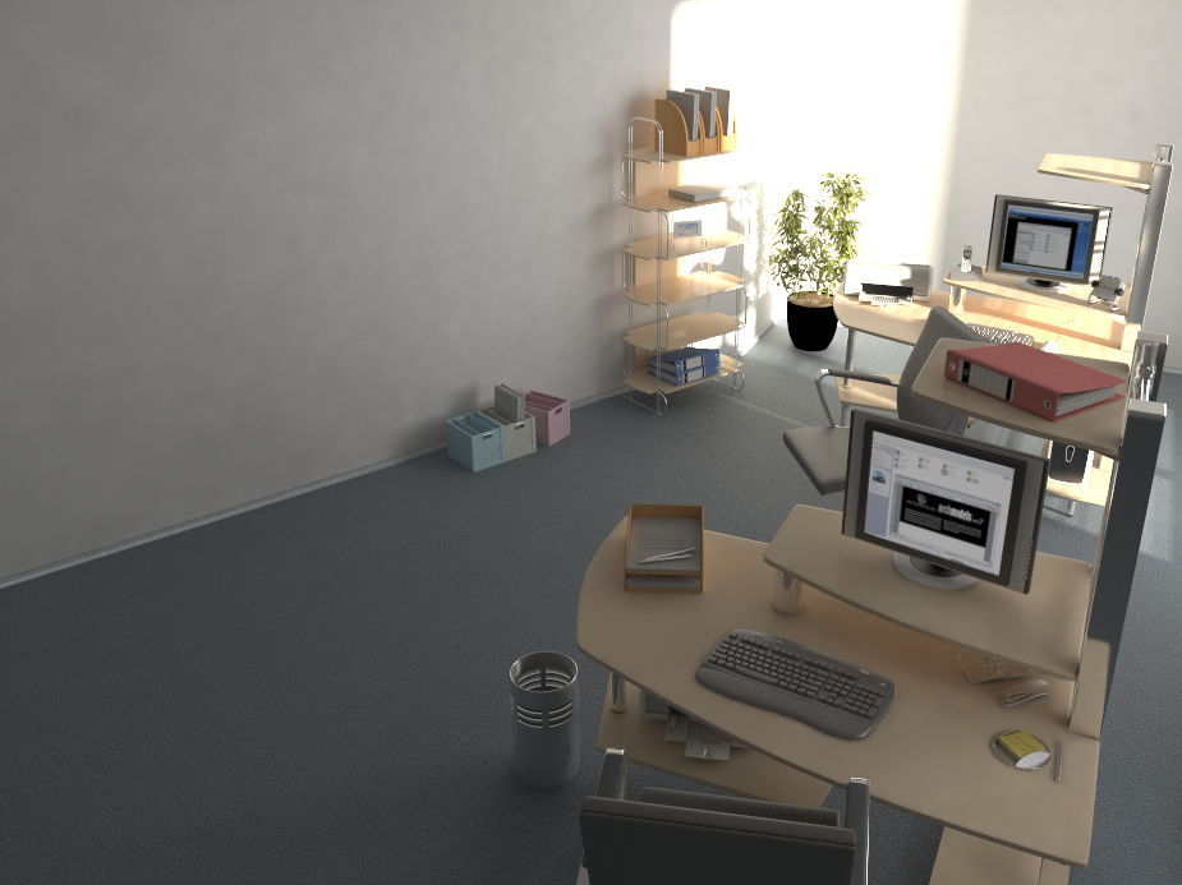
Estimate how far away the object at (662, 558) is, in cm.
324.5
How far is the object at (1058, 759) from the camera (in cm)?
259.5
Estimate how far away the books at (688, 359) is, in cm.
634.2
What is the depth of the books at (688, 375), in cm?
635.6
